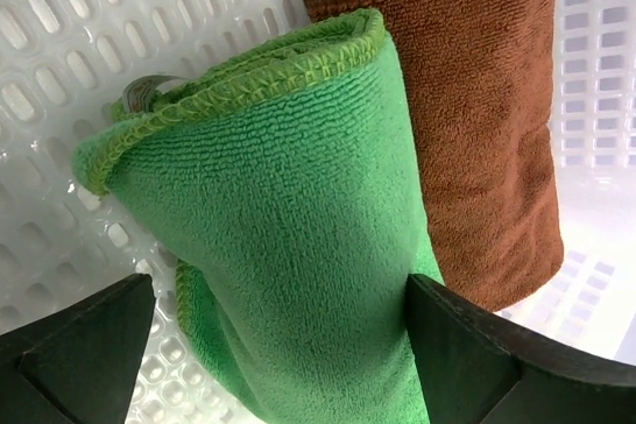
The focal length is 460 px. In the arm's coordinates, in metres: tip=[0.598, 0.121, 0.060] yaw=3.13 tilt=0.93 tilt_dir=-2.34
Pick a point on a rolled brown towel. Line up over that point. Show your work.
Rolled brown towel: at (479, 120)
Where the gripper would land: (277, 281)
Error right in the picture ≈ 0.057 m
Error up in the picture ≈ 0.051 m
Picture right, in the arm's axes = (cos(yaw), sin(yaw)) = (cos(3.13), sin(3.13)) = (-1.000, 0.012)
Picture up, in the arm's axes = (-sin(yaw), cos(yaw)) = (-0.012, -1.000)
Move = error right · picture right + error up · picture up = 0.057 · (-1.000, 0.012) + 0.051 · (-0.012, -1.000) = (-0.058, -0.050) m
New position = tip + move = (0.598, 0.121) + (-0.058, -0.050) = (0.540, 0.071) m
Distance to move = √((-0.058)² + (-0.050)²) = 0.077 m
Lined up already (within 0.02 m)? 0.077 ≥ 0.02, so no
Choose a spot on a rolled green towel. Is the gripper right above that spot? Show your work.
Rolled green towel: at (281, 237)
Where the gripper would land: (277, 281)
Error right in the picture ≈ -0.025 m
Error up in the picture ≈ 0.027 m
Picture right, in the arm's axes = (cos(yaw), sin(yaw)) = (cos(3.13), sin(3.13)) = (-1.000, 0.012)
Picture up, in the arm's axes = (-sin(yaw), cos(yaw)) = (-0.012, -1.000)
Move = error right · picture right + error up · picture up = -0.025 · (-1.000, 0.012) + 0.027 · (-0.012, -1.000) = (0.025, -0.027) m
New position = tip + move = (0.598, 0.121) + (0.025, -0.027) = (0.623, 0.094) m
Distance to move = √(0.025² + (-0.027)²) = 0.037 m
Lined up (within 0.02 m)? 0.037 ≥ 0.02, so no
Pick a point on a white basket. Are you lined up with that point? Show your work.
White basket: at (25, 85)
Where the gripper would land: (277, 281)
Error right in the picture ≈ -0.058 m
Error up in the picture ≈ 0.061 m
Picture right, in the arm's axes = (cos(yaw), sin(yaw)) = (cos(3.13), sin(3.13)) = (-1.000, 0.012)
Picture up, in the arm's axes = (-sin(yaw), cos(yaw)) = (-0.012, -1.000)
Move = error right · picture right + error up · picture up = -0.058 · (-1.000, 0.012) + 0.061 · (-0.012, -1.000) = (0.057, -0.062) m
New position = tip + move = (0.598, 0.121) + (0.057, -0.062) = (0.655, 0.059) m
Distance to move = √(0.057² + (-0.062)²) = 0.084 m
Lined up (within 0.02 m)? 0.084 ≥ 0.02, so no
